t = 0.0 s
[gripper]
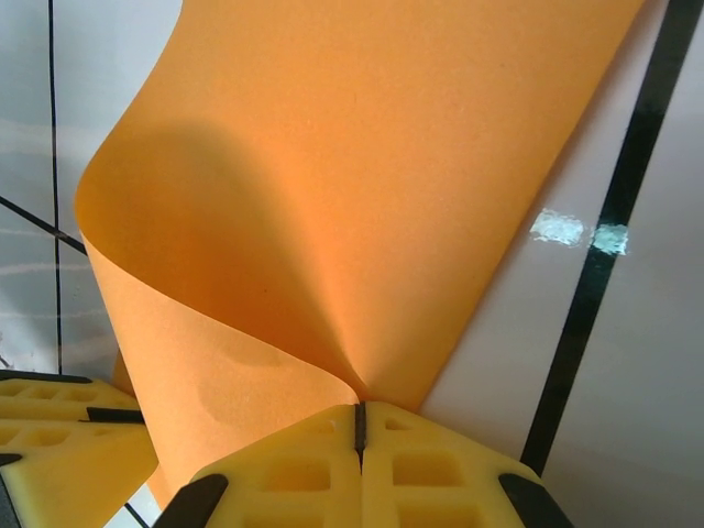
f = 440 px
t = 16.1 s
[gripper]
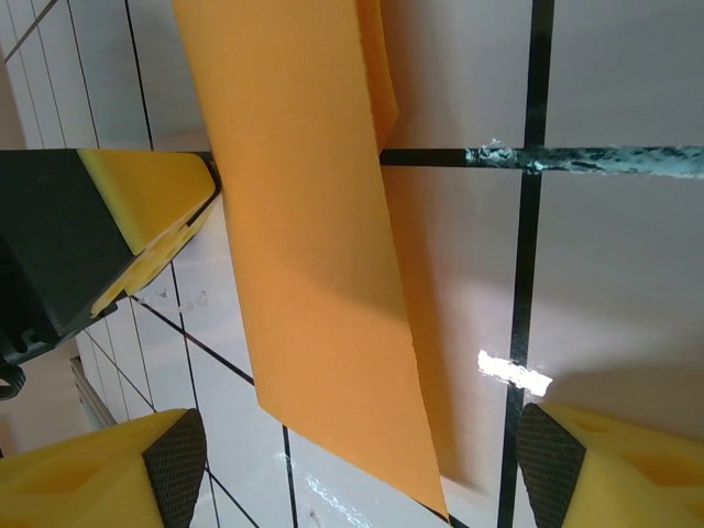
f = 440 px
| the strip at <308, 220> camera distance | 5.0 inches |
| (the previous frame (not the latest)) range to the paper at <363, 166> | 3.3 inches |
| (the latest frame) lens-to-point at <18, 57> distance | 16.3 inches |
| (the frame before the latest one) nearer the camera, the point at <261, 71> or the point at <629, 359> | The point at <629, 359> |
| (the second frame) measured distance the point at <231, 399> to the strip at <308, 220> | 5.3 inches |
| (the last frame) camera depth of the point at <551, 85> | 3.0 inches |
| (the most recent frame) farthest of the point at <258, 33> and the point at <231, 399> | The point at <231, 399> |
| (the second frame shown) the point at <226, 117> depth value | 5.7 inches |
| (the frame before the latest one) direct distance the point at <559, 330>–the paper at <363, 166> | 1.8 inches |
